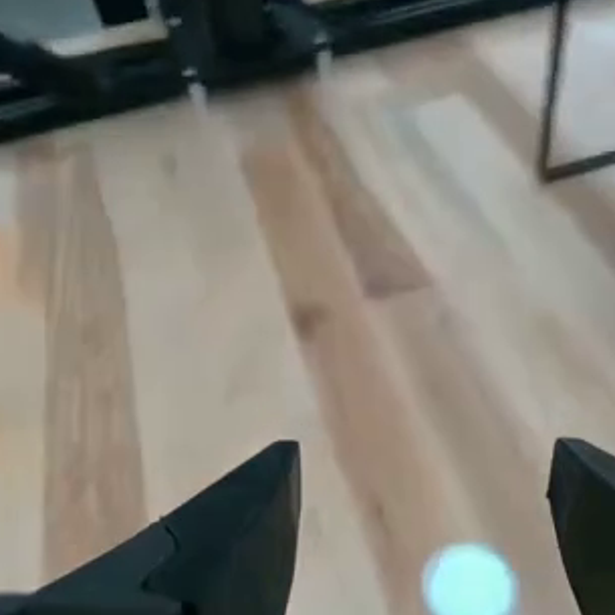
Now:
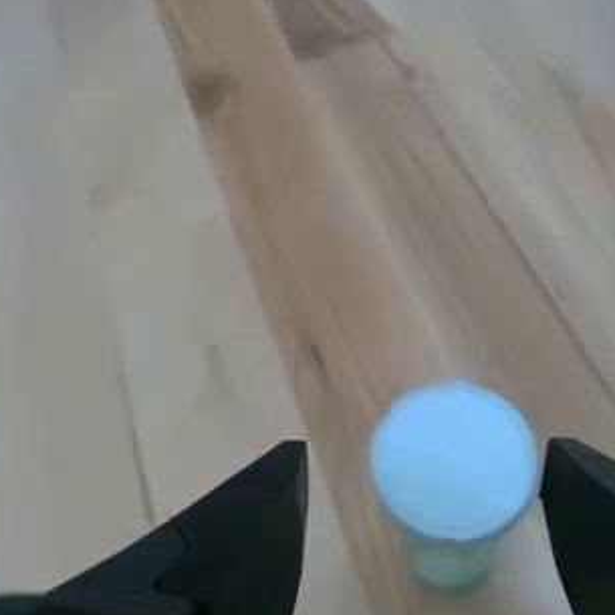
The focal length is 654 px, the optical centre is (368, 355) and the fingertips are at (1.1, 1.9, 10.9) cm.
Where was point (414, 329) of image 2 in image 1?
[444, 501]
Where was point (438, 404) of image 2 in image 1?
[459, 559]
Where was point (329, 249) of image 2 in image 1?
[389, 440]
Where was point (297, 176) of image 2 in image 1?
[368, 386]
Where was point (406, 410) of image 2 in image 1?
[439, 561]
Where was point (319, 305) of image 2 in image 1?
[383, 480]
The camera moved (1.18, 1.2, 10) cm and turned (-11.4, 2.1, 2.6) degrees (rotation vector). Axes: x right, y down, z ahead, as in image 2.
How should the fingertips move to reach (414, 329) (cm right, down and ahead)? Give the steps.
In image 1: (444, 501)
Lens distortion: small
Without the rotation = (444, 501) rotated by (11.4, -2.1, -2.6) degrees = (422, 365)
Shift in y = 365 - 329 = 36 px
Pixels from centre = 365 - 355 = 10 px
Depth = (focal length × move down - pixels from centre × move ahead) / shift = (654 × 1.2 - 10 × 10) / 36 = (784.8 - 100) / 36 = 684.8 / 36 = 19.0 cm
Right of the camera = (x - centre x) × depth / focal length = (414 - 368) × 19.0 / 654 = 1.3 cm
Down from the camera = (y - centre y) × depth / focal length = (329 - 355) × 19.0 / 654 = -0.8 cm
From the fingertips = (right, down, depth) - fingertips = (1.3, -0.8, 19.0) - (1.1, 1.9, 10.9) = (0.2, -2.7, 8.1) cm
Between the fingers? no
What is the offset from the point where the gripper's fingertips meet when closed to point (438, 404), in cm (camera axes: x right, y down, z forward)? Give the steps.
In image 1: (459, 559)
Lens distortion: small
Without the rotation = (459, 559) rotated by (11.4, -2.1, -2.6) degrees = (437, 419)
Shift in y = 419 - 404 = 15 px
Pixels from centre = 419 - 355 = 64 px
Depth = (focal length × move down - pixels from centre × move ahead) / shift = (654 × 1.2 - 64 × 10) / 15 = (784.8 - 640) / 15 = 144.8 / 15 = 9.7 cm
Right of the camera = (x - centre x) × depth / focal length = (438 - 368) × 9.7 / 654 = 1.0 cm
Down from the camera = (y - centre y) × depth / focal length = (404 - 355) × 9.7 / 654 = 0.7 cm
From the fingertips = (right, down, depth) - fingertips = (1.0, 0.7, 9.7) - (1.1, 1.9, 10.9) = (-0.1, -1.2, -1.2) cm
Between the fingers? maybe
